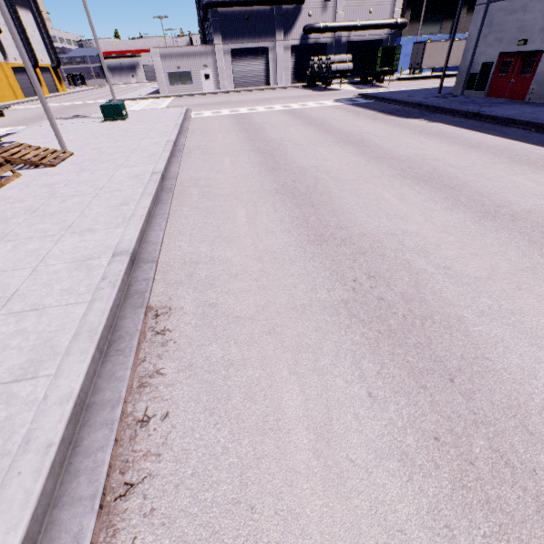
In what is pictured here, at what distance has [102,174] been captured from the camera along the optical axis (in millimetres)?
9477

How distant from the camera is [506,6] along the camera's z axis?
58.5 ft

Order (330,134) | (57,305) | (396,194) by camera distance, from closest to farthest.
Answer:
(57,305), (396,194), (330,134)

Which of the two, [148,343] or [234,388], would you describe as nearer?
[234,388]

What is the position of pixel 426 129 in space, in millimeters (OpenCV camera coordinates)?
(7170, -6577, 13754)

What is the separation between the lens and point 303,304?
428cm

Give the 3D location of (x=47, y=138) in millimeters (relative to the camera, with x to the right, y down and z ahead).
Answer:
(-12128, -7174, 15711)

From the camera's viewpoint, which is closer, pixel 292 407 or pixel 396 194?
pixel 292 407

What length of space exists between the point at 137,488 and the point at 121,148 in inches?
538

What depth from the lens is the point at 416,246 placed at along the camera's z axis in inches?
215

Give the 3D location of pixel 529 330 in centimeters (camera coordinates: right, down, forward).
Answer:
(324, 74, 371)

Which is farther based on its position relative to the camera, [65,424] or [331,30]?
[331,30]

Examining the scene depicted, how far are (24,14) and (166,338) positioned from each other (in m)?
81.9

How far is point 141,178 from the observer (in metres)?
8.93

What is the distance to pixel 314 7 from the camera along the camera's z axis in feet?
124

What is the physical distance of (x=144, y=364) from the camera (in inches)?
139

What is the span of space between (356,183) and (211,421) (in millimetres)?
7409

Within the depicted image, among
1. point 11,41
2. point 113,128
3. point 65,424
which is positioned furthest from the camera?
point 11,41

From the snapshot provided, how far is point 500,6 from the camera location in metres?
18.1

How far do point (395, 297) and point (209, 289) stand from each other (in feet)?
9.37

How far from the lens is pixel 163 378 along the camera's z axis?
3.35m

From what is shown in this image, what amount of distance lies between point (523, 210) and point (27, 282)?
9.67m

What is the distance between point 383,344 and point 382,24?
164ft
